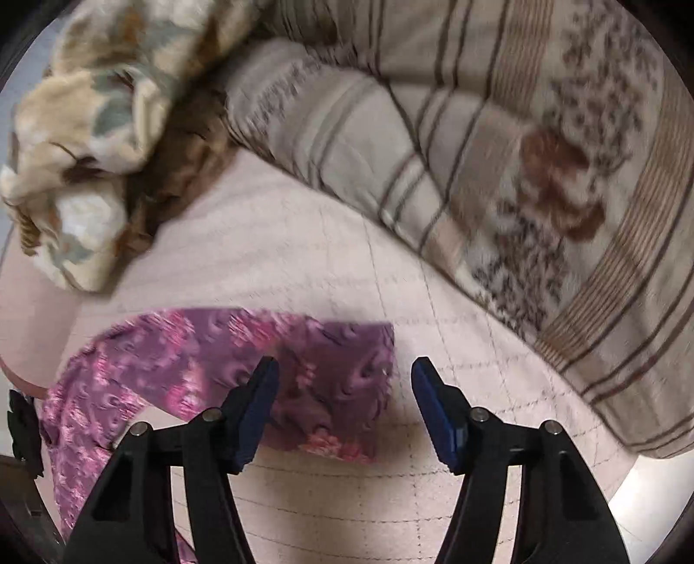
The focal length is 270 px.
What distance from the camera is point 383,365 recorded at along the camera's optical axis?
0.140 meters

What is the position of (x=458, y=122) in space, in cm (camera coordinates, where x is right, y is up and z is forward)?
(6.4, 9.6, 12.1)

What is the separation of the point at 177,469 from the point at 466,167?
0.325m

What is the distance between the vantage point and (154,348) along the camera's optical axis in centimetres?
18.4

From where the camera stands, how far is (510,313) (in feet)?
0.467

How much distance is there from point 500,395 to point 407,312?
82mm

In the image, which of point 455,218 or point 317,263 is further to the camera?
point 317,263

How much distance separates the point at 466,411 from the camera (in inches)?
2.75

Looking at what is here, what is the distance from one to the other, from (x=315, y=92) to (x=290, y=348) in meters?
0.209

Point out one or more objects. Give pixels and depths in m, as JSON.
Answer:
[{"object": "striped flower-print cushion", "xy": [498, 152], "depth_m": 0.110}]

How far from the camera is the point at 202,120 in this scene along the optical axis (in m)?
0.234

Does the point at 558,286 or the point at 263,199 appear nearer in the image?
the point at 558,286

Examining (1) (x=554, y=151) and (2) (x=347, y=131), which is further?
(2) (x=347, y=131)

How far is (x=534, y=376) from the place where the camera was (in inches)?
5.22

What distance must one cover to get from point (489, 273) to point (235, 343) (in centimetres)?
17.0

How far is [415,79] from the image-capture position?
13.1cm

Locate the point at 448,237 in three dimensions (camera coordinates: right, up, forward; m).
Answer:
(0.063, 0.032, 0.154)

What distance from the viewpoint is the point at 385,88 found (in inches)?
6.17
